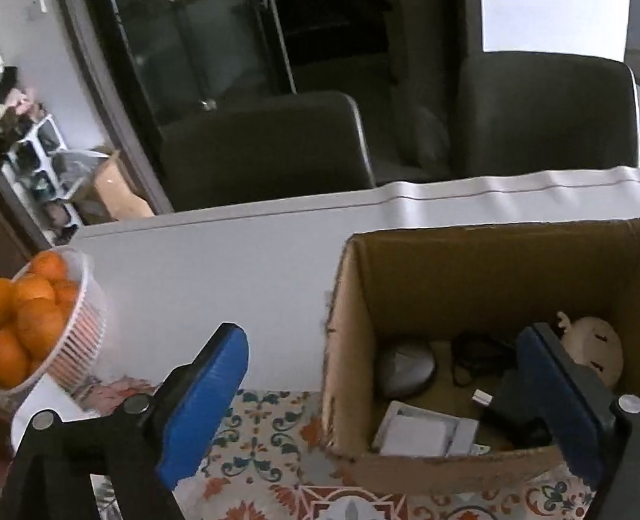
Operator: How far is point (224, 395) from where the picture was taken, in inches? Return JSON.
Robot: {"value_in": 4.0}
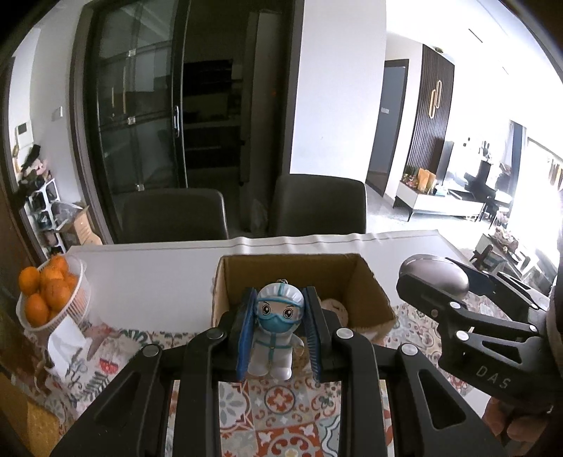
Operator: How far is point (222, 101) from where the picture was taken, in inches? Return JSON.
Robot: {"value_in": 98.9}
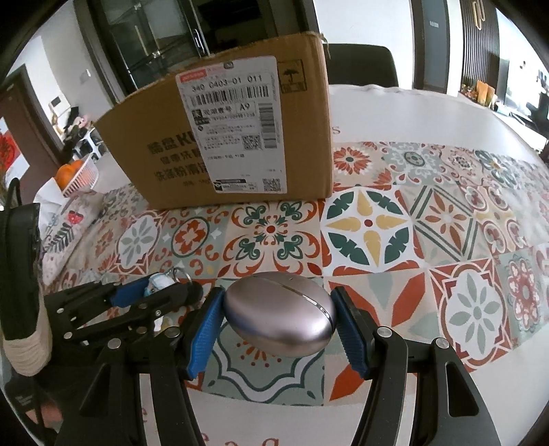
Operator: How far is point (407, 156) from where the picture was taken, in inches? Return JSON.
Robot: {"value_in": 8.8}
